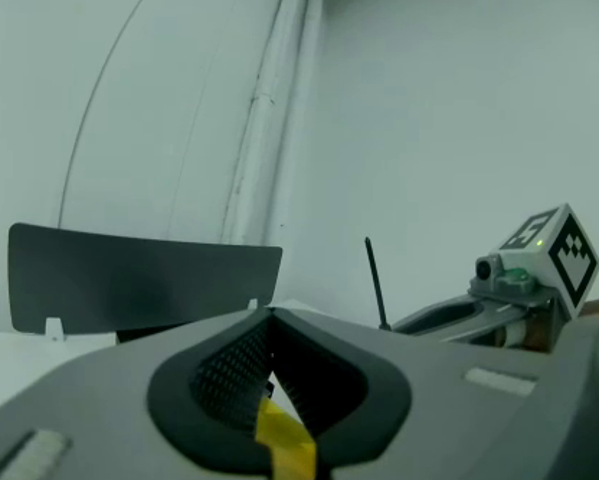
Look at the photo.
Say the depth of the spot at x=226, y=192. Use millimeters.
730 millimeters
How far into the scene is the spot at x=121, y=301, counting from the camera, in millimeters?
406 millimeters
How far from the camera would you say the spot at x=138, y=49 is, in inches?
13.8 inches
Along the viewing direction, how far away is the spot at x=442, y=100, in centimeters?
75.2 centimeters
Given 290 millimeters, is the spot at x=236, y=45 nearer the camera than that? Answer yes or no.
no
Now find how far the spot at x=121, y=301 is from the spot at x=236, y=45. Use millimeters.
919 millimeters
